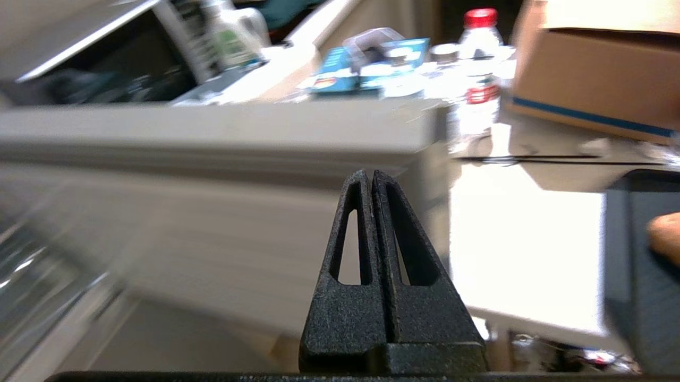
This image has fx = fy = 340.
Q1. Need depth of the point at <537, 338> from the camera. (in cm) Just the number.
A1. 40.2

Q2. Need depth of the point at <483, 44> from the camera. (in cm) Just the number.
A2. 57.6

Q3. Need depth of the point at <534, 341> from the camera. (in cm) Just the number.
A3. 40.1

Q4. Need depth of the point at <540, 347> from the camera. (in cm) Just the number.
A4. 39.7

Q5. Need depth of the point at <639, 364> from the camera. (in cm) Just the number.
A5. 35.7

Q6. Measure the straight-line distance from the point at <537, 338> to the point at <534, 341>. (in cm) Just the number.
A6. 0.5

